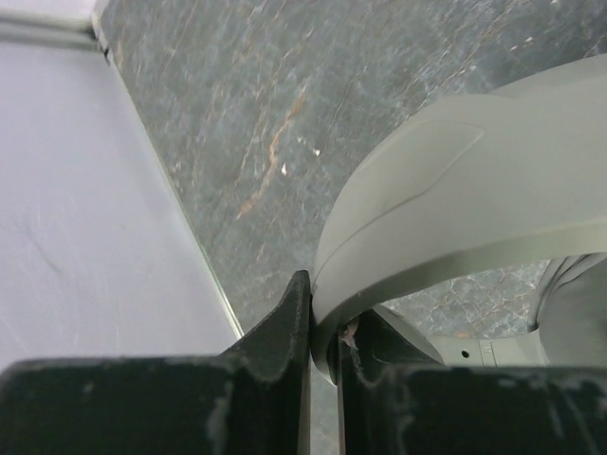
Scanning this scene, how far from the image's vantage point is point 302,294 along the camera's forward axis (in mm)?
119

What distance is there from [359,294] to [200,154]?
463mm

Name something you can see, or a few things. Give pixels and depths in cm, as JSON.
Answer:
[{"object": "headband", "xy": [530, 209], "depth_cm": 6.0}]

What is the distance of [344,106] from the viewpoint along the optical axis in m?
0.37

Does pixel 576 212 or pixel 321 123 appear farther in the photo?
pixel 321 123

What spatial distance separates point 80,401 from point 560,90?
82mm

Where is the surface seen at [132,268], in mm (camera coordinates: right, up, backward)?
(-229, -55, -565)

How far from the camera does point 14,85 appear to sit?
1.795 ft

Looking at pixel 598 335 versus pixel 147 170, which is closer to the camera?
pixel 598 335

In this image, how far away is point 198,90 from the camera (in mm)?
487

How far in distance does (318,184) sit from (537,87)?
0.34m

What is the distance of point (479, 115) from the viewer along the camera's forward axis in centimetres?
7.6

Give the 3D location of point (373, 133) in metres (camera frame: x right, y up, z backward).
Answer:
(0.063, 0.084, -0.363)

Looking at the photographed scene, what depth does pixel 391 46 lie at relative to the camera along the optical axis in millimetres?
334

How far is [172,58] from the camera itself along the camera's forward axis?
502 mm

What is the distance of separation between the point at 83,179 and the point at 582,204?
61.0cm

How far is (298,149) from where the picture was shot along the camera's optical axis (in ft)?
1.38

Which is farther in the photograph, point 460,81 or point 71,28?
point 71,28
